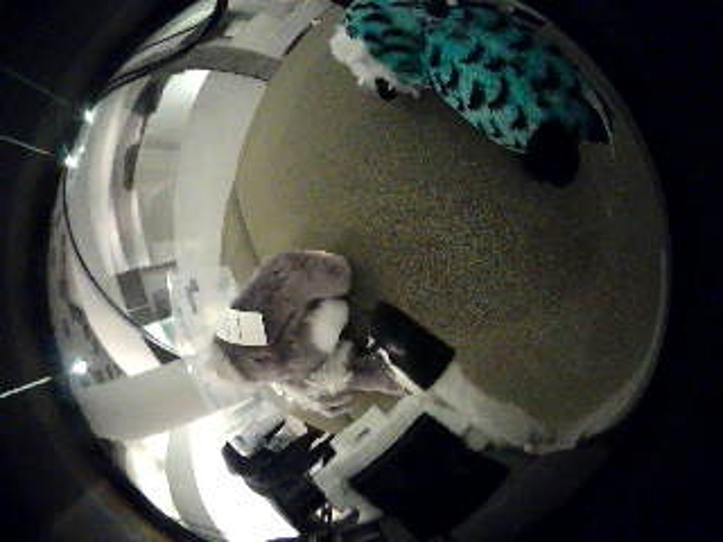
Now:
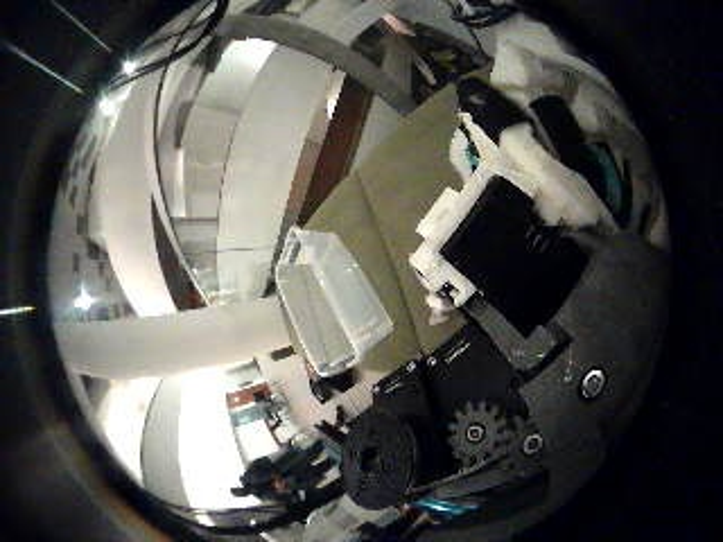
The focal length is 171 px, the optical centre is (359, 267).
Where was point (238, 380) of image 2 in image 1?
[238, 421]
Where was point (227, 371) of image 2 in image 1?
[227, 414]
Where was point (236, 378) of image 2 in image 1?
[236, 420]
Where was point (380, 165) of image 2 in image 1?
[245, 161]
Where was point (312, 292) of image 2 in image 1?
hidden
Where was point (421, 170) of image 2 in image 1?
[274, 142]
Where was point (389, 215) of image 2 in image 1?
[257, 227]
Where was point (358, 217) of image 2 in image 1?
[239, 240]
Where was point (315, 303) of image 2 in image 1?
hidden
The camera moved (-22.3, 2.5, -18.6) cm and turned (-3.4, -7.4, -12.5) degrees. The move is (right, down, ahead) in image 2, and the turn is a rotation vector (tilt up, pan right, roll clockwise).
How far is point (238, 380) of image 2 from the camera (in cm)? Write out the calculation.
Same point in image 1: (238, 421)
Lens distortion: too large to triangulate
Depth ≈ 550.4 cm
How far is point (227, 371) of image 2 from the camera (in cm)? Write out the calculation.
Same point in image 1: (227, 414)
Lens distortion: too large to triangulate
Depth ≈ 544.7 cm
